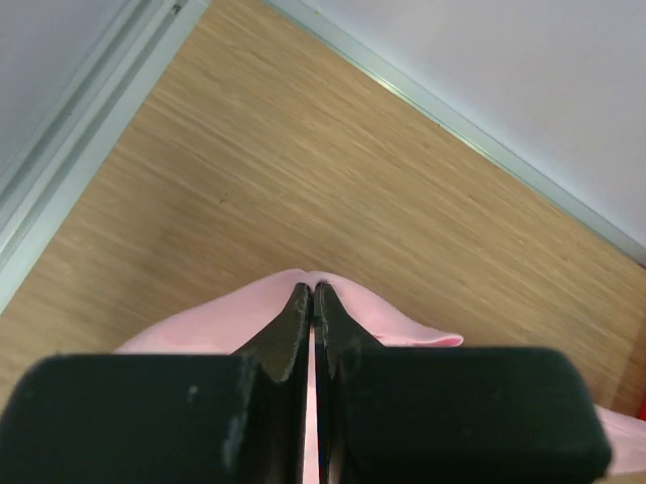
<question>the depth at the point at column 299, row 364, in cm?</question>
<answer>About 7.5 cm.</answer>
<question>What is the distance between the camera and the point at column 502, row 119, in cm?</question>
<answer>About 45.9 cm.</answer>
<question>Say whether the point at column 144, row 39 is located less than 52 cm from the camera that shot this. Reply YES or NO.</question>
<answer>YES.</answer>
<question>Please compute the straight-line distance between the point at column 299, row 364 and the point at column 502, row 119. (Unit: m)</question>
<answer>About 0.470 m.</answer>
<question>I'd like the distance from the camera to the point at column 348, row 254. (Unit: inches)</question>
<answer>About 16.4 in.</answer>
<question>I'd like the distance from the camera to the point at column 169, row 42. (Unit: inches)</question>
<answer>About 15.4 in.</answer>
